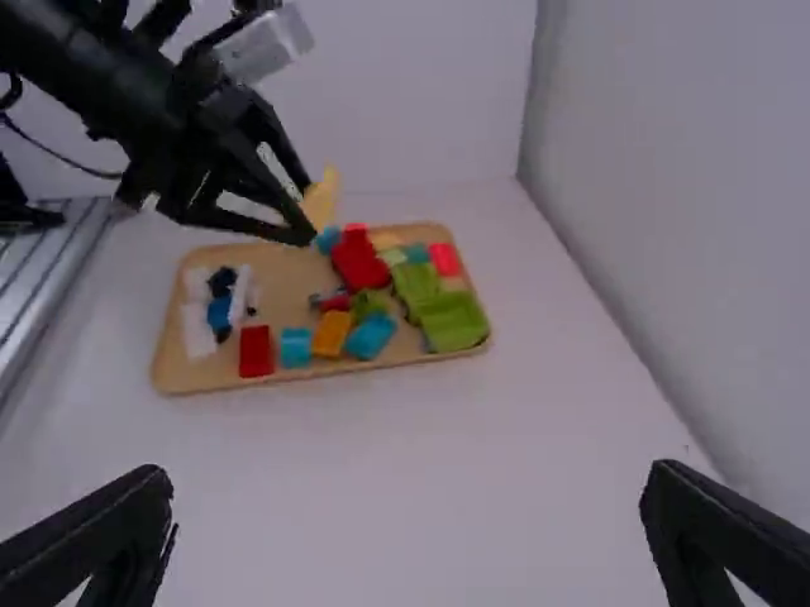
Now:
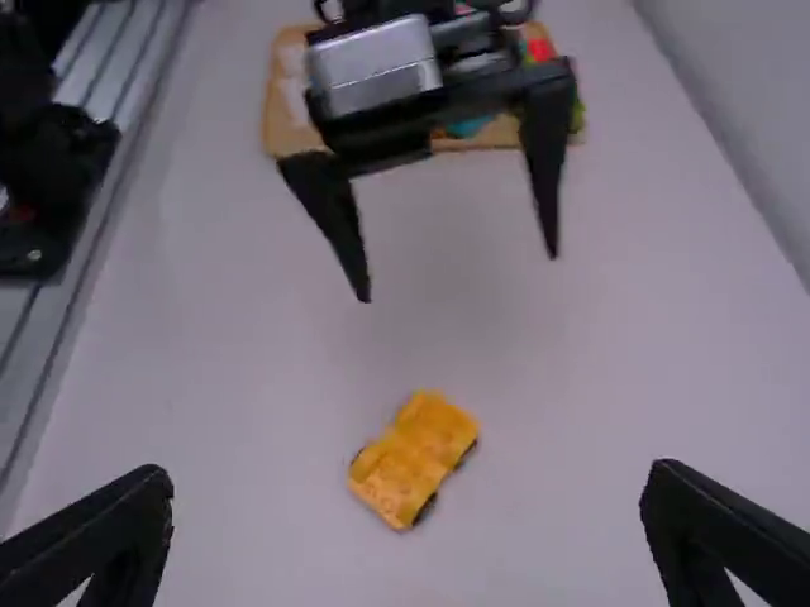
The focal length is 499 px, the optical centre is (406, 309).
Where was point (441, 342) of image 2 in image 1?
out of view
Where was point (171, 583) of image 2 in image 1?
out of view
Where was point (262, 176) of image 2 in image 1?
[147, 422]
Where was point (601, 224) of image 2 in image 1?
[515, 450]
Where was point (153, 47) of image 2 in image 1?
[50, 284]
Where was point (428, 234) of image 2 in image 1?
[325, 483]
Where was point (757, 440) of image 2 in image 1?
out of view
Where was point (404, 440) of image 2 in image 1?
out of view
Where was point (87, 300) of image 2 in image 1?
out of view
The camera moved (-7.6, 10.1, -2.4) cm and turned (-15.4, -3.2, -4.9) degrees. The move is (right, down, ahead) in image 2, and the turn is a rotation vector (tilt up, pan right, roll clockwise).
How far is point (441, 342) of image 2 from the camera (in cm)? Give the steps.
Match in image 1: out of view, so can't triangulate
Estimated depth ≈ 42.9 cm
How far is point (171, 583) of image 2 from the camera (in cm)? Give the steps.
Match in image 1: out of view, so can't triangulate
Estimated depth ≈ 32.7 cm
